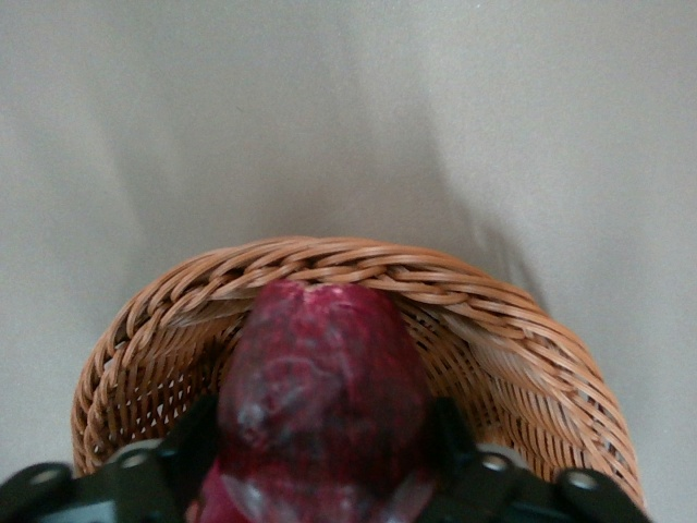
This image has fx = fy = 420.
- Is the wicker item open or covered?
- Open at the top
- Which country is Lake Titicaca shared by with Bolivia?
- Bolivia shares Lake Titicaca with Peru.
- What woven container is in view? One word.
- Basket
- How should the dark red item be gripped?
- Hold it gently but firmly around its sides so it doesn't get bruised or slip.
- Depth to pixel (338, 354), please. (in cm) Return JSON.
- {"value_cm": 12.5}
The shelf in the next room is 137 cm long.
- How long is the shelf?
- The shelf is 137 cm long.
